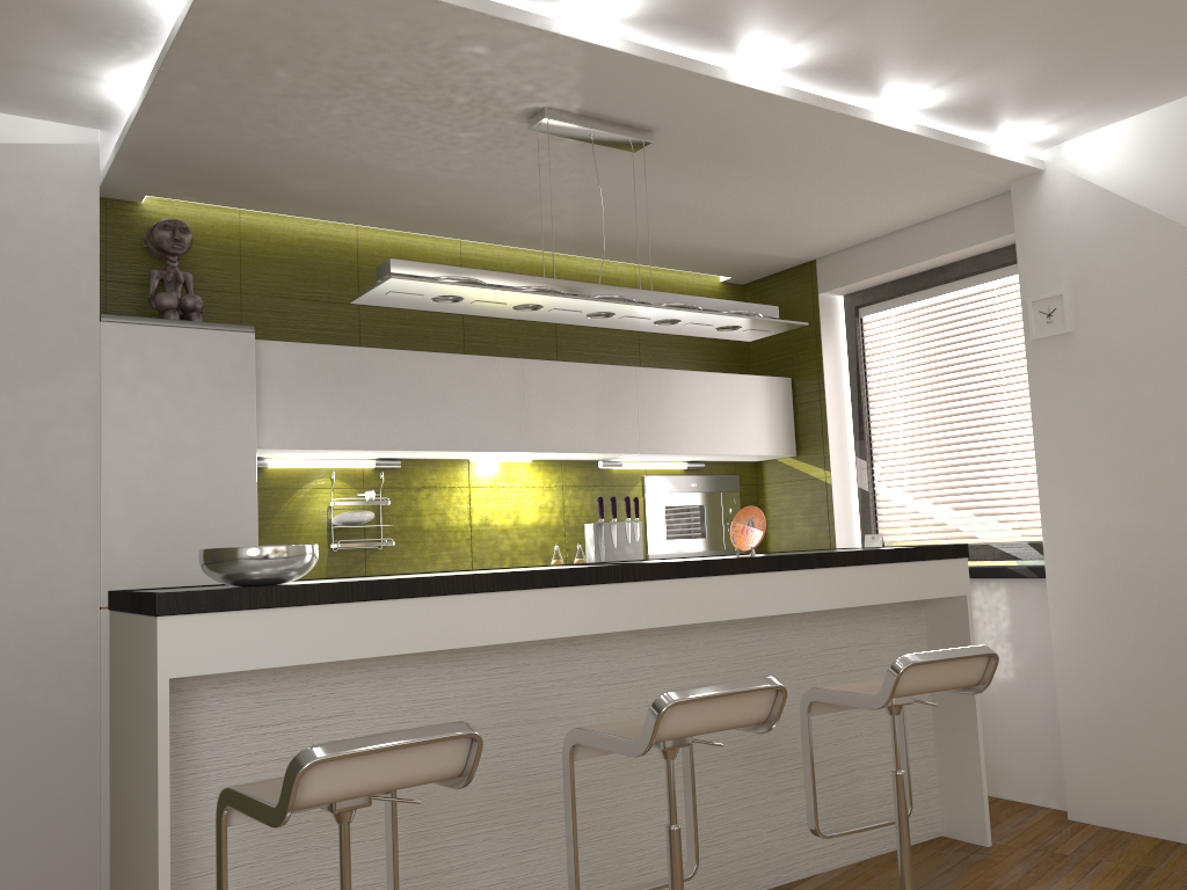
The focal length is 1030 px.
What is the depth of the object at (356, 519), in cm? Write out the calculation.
Endpoints: (331, 520), (374, 516)
Real size ~ 18.5 cm
Apparent size = sqrt((374 - 331)**2 + (520 - 516)**2) = 43 px
Depth = focal length * real size / apparent size = 1030 * 18.5 / 43 = 443.1 cm
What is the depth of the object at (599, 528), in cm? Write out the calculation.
Endpoints: (598, 497), (600, 561)
Real size ~ 31.5 cm
Apparent size = sqrt((600 - 598)**2 + (561 - 497)**2) = 64 px
Depth = focal length * real size / apparent size = 1030 * 31.5 / 64 = 507.0 cm
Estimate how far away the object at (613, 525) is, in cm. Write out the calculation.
Endpoints: (613, 495), (613, 548)
Real size ~ 26.2 cm
Apparent size = 548 - 495 = 53 px
Depth = focal length * real size / apparent size = 1030 * 26.2 / 53 = 509.2 cm
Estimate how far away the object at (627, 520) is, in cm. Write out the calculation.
Endpoints: (627, 495), (629, 544)
Real size ~ 24.3 cm
Apparent size = sqrt((629 - 627)**2 + (544 - 495)**2) = 49 px
Depth = focal length * real size / apparent size = 1030 * 24.3 / 49 = 510.8 cm
